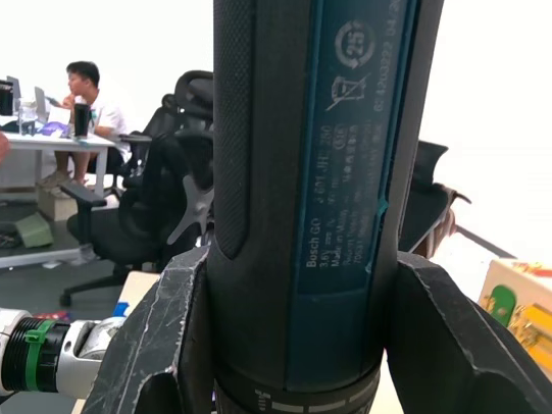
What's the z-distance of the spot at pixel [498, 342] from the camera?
approx. 6.0 centimetres

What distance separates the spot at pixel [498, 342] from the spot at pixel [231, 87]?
approx. 5.6 centimetres

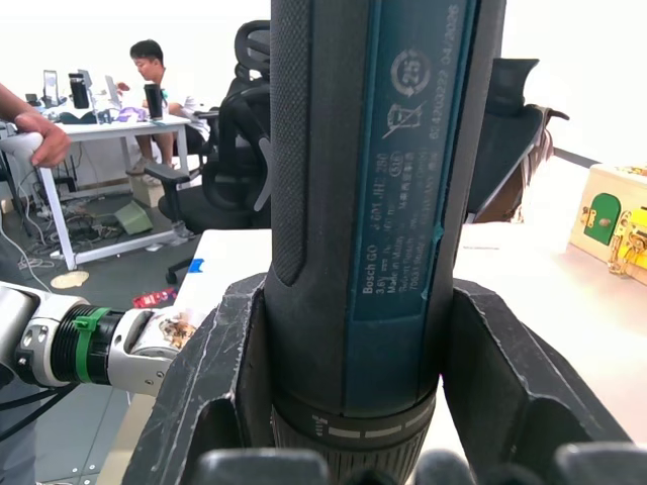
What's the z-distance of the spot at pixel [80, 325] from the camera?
approx. 31.3 centimetres

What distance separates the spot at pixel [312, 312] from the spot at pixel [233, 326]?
approx. 1.4 centimetres

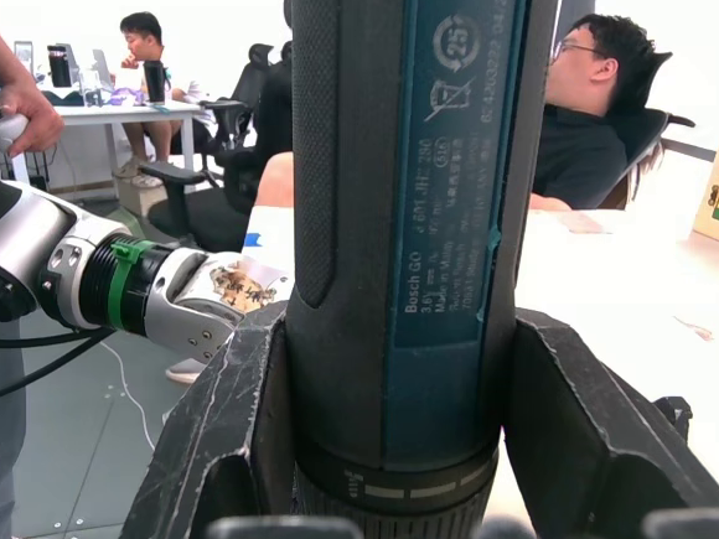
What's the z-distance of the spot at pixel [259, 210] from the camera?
approx. 67.9 centimetres

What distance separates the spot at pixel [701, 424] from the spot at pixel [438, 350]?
approx. 33.3 centimetres

